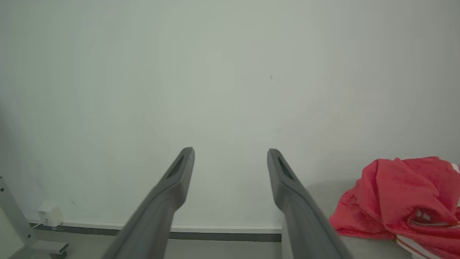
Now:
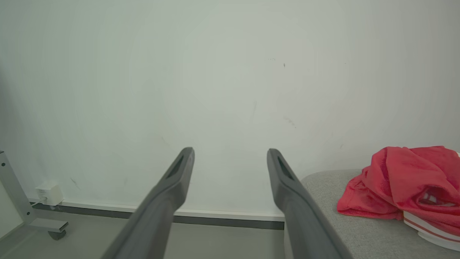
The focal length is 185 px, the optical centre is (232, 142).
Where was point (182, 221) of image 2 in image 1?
[180, 237]
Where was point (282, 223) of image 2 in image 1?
[280, 234]
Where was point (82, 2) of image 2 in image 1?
[68, 28]
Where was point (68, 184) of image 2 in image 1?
[67, 205]
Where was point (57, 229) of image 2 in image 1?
[57, 251]
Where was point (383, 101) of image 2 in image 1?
[376, 107]
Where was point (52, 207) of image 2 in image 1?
[53, 227]
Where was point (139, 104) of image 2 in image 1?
[130, 123]
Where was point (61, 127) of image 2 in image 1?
[57, 150]
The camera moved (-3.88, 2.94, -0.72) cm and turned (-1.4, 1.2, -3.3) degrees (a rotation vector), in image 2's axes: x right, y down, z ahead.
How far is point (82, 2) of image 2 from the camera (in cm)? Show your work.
Match in image 1: (68, 28)
Lens distortion: too large to triangulate
Depth ≈ 52.7 cm
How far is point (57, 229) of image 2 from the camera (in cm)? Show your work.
Match in image 1: (57, 251)
Lens distortion: too large to triangulate
Depth ≈ 68.5 cm
